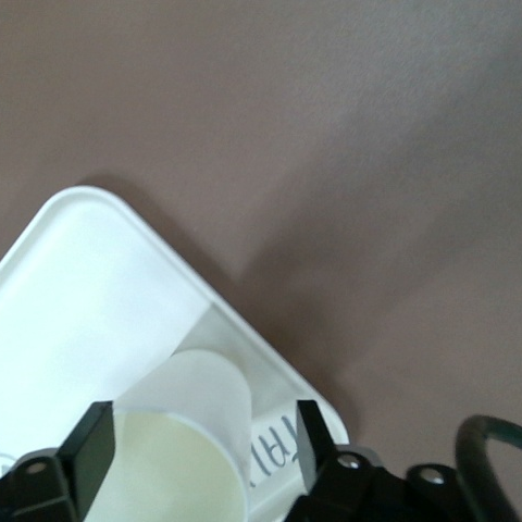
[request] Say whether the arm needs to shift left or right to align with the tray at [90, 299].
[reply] Left, that's it.
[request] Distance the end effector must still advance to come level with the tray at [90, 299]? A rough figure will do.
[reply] 8 centimetres more.
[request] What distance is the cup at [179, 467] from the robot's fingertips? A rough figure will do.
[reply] It's 2 centimetres.
